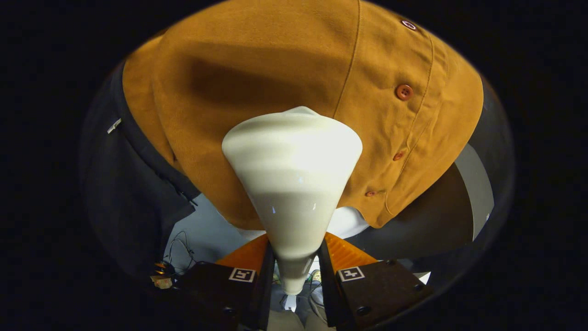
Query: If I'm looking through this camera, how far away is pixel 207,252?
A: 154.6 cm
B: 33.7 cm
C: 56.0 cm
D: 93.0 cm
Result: C
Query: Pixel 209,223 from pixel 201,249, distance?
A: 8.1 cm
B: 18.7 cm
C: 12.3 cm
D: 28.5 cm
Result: B
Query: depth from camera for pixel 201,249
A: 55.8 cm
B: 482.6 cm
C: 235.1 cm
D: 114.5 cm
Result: A
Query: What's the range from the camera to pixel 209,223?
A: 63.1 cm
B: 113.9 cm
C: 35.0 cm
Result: A
